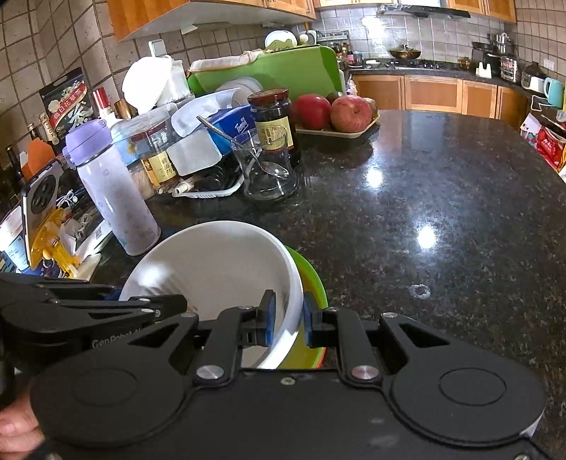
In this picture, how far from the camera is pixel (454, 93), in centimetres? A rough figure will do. Close to 186 centimetres.
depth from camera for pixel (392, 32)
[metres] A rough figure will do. Roughly 2.05 metres.
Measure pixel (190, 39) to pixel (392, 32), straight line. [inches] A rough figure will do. Straight line: 90 inches.
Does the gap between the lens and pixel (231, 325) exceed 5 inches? nope
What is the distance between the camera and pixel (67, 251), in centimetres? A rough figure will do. Depth: 32 centimetres.
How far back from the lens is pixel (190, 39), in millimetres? 911 millimetres or so.
